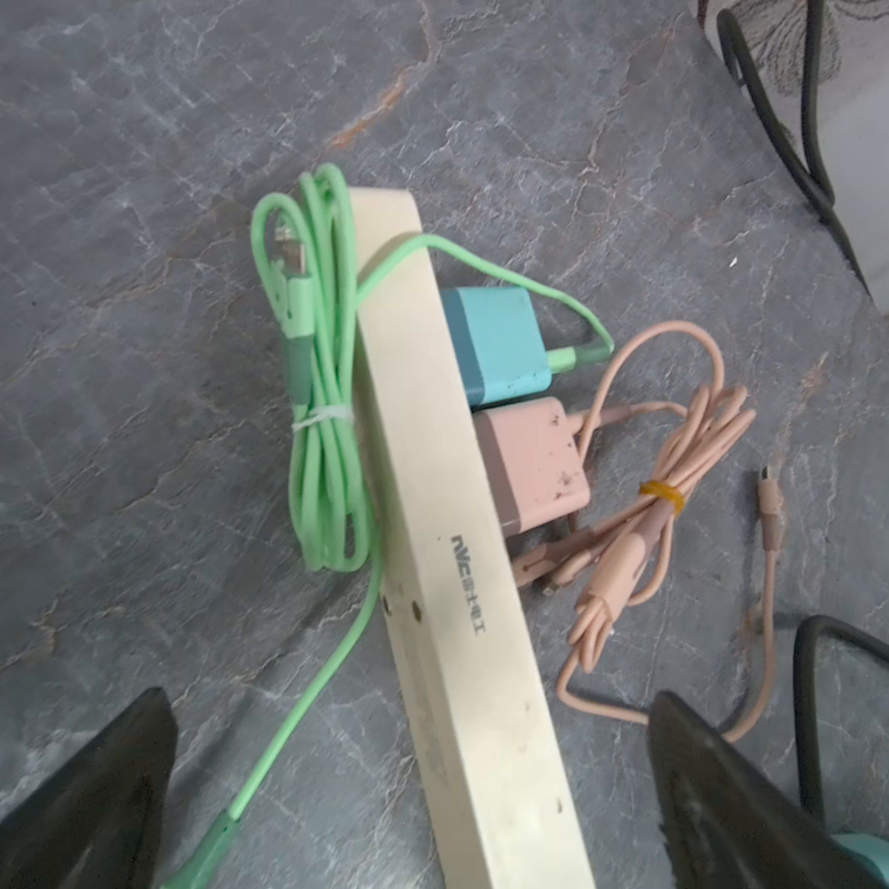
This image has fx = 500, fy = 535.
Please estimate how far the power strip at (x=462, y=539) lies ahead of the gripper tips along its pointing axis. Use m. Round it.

0.04 m.

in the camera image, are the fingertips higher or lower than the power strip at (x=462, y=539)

Lower.

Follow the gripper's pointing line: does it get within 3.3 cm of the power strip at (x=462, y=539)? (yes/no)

Yes.

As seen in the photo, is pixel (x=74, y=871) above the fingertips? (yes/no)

No.

